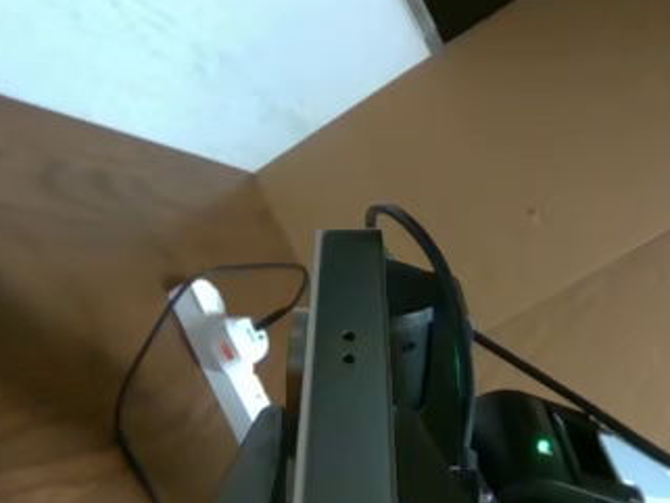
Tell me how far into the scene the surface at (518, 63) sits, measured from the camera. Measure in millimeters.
Roughly 976 millimeters from the viewpoint.

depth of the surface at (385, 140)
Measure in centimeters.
It's roughly 105.1 centimeters from the lens.

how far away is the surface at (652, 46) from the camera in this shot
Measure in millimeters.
Estimated at 911 millimeters.

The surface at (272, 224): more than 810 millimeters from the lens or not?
yep

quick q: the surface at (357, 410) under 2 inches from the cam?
nope

